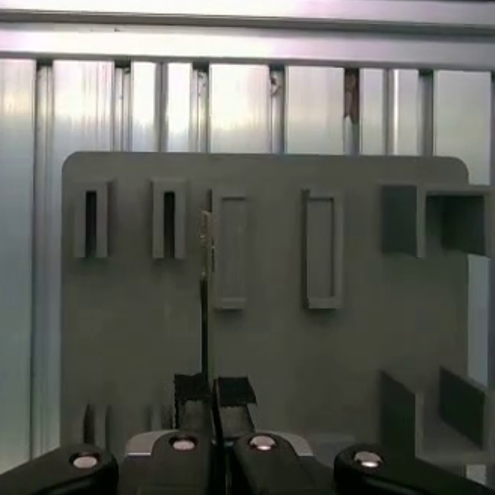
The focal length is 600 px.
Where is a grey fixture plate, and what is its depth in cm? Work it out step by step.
Position in the image: (340, 300)
Edges: (61, 303), (466, 312)
Span in the image = √((466 − 61)² + (312 − 303)²) = 405 px
True span ≈ 20.7 cm
Depth = focal length × true span / span in the image = 600 × 20.7 / 405 = 30.7 cm
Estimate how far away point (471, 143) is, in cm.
31.4
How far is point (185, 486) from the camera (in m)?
0.093
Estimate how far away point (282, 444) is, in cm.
11.1
